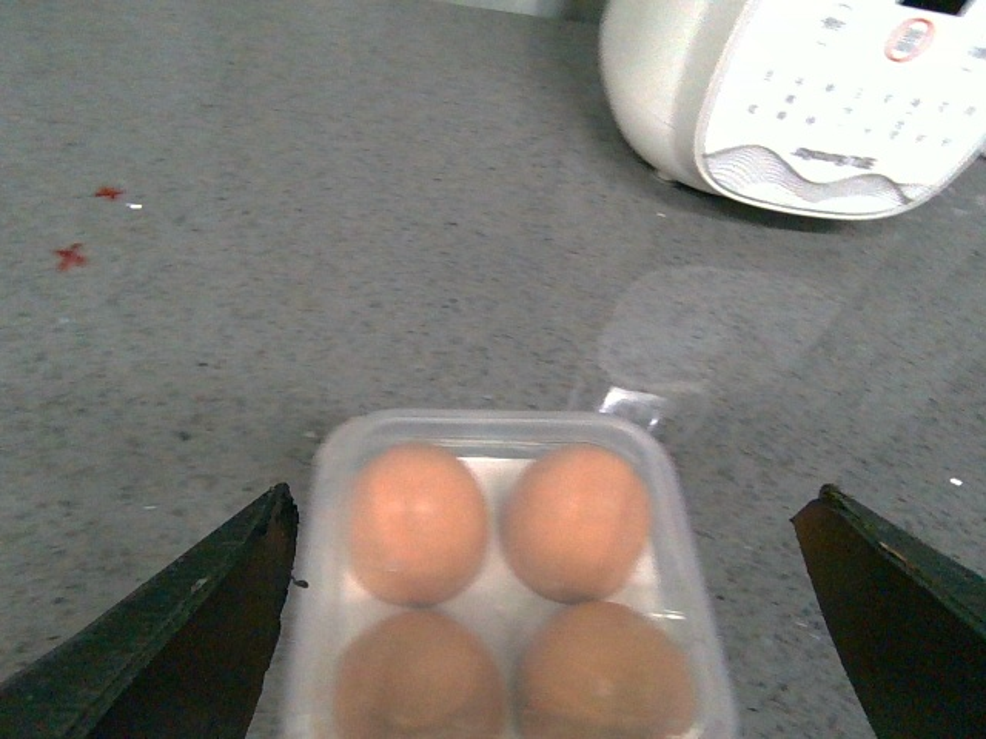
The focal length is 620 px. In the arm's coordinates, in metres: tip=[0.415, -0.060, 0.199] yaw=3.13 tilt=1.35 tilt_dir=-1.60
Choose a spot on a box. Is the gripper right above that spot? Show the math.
Box: pixel (678, 525)
Spot straight below the gripper: (499, 651)
Gap right in the image ≈ 0.056 m
Gap up in the image ≈ 0.046 m
Image right, in the arm's axes = (cos(yaw), sin(yaw)) = (cos(3.13), sin(3.13)) = (-1.000, 0.012)
Image up, in the arm's axes = (-sin(yaw), cos(yaw)) = (-0.012, -1.000)
Move = gap right * image right + gap up * image up = 0.056 * (-1.000, 0.012) + 0.046 * (-0.012, -1.000) = (-0.057, -0.045) m
New position = tip + move = (0.415, -0.060) + (-0.057, -0.045) = (0.358, -0.105) m
Distance to move = sqrt((-0.057)^2 + (-0.045)^2) = 0.073 m
Lined up (within 0.02 m)? 0.073 >= 0.02, so no
